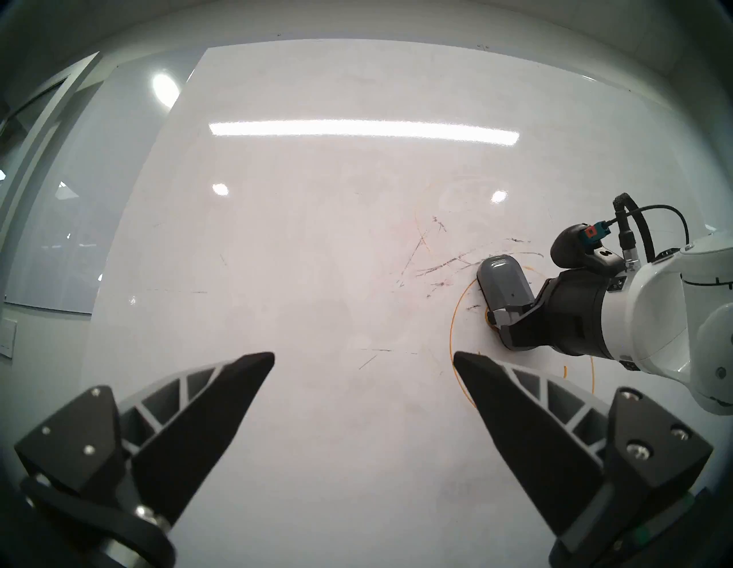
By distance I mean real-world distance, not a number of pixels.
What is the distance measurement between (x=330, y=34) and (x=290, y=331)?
752mm

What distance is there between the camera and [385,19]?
61.9 cm

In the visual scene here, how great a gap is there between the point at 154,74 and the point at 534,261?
0.922 metres

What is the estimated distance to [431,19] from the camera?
2.054 ft

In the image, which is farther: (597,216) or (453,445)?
(597,216)

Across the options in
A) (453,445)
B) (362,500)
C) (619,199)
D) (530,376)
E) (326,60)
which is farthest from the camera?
(326,60)

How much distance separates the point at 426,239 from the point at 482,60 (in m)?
0.496

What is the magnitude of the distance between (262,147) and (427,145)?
27.3 cm

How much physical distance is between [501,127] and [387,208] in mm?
287

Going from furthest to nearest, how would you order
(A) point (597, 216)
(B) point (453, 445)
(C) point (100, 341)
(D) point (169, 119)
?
1. (D) point (169, 119)
2. (A) point (597, 216)
3. (C) point (100, 341)
4. (B) point (453, 445)

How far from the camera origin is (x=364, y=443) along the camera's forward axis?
30.5 cm

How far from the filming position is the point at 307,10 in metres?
0.630

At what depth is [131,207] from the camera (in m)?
0.398

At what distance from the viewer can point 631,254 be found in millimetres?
180

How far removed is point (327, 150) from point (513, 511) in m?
0.566

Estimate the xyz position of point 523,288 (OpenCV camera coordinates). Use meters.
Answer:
(0.206, 0.008, 0.346)

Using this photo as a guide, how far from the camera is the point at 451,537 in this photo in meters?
0.269

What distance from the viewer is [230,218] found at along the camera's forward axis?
1.294 feet

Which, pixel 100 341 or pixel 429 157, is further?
pixel 429 157

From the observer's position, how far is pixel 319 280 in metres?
0.369

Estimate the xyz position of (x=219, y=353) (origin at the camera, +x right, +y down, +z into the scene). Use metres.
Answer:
(-0.180, 0.089, 0.332)

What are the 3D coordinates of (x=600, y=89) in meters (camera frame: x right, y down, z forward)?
(0.608, -0.495, 0.556)

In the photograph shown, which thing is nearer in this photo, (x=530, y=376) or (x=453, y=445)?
(x=530, y=376)
